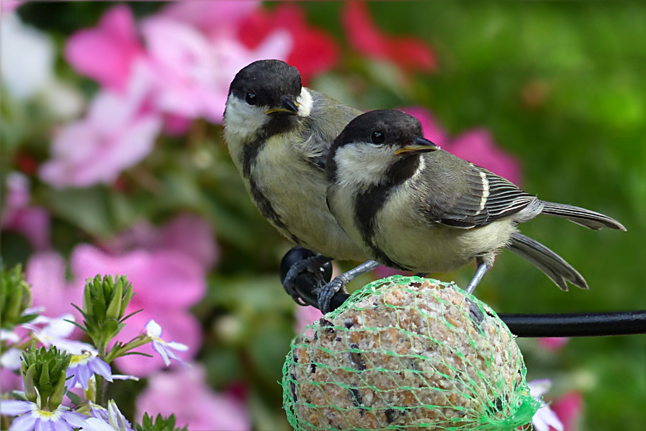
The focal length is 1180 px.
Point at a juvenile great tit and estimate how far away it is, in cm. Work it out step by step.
Pixel: (435, 205)
Edges: (326, 164), (587, 285)
Span in pixels = sqrt((587 - 326)^2 + (285 - 164)^2) = 288 px
Real span: about 9.6 cm
Depth = focal length * real span / span in pixels = 1180 * 9.6 / 288 = 39.3 cm
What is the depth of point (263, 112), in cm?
40.9
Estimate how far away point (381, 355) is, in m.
0.329
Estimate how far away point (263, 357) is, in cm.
57.2
